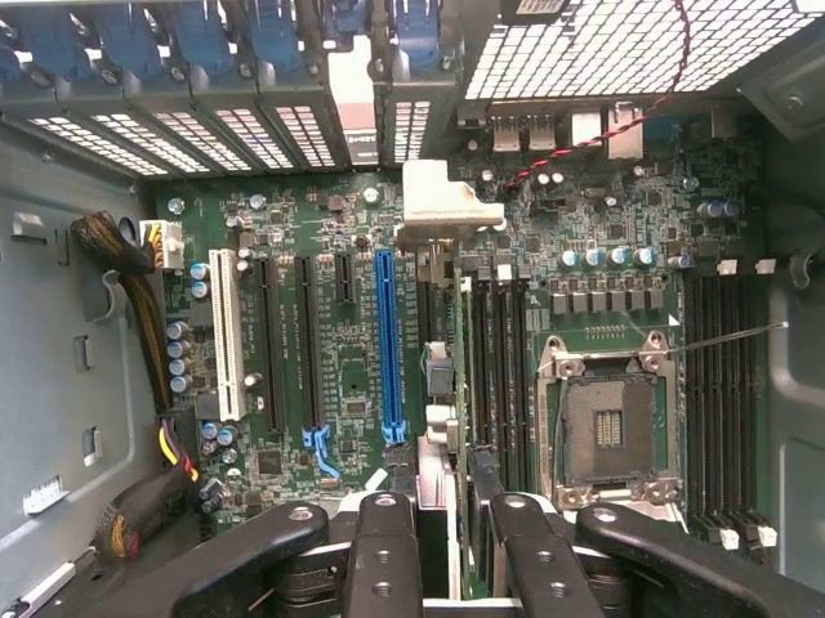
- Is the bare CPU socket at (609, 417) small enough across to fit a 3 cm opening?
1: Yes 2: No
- 2
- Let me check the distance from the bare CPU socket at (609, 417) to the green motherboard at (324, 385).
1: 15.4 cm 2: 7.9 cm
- 1
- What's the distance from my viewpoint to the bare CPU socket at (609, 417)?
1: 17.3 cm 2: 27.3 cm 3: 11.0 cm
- 2
